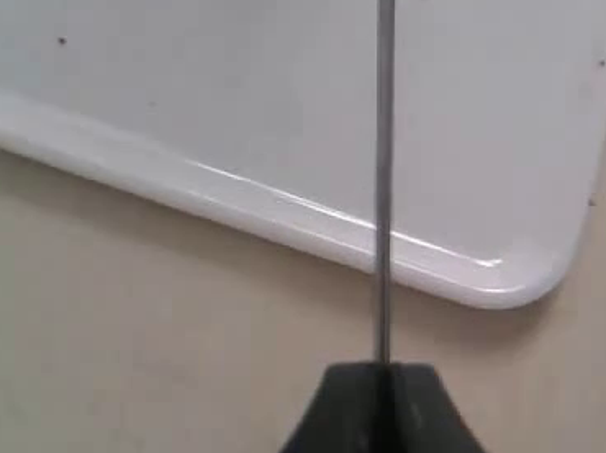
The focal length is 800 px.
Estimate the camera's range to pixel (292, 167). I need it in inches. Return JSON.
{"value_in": 10.7}
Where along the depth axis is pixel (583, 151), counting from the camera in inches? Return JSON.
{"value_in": 10.9}
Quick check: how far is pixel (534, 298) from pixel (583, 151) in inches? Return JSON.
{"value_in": 2.3}
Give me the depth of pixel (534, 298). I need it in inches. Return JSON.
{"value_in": 10.3}
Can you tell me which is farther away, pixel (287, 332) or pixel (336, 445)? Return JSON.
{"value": "pixel (287, 332)"}
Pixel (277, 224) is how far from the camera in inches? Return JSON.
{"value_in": 10.3}
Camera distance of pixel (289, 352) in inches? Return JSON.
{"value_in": 10.3}
